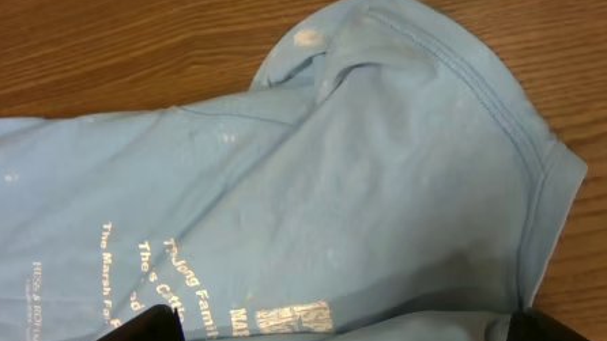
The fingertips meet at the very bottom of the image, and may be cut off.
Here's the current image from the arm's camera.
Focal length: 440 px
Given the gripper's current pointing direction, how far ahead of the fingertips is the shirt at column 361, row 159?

18.3 centimetres

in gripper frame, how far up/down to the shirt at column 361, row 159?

3.8 centimetres down

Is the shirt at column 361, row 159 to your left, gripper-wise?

no

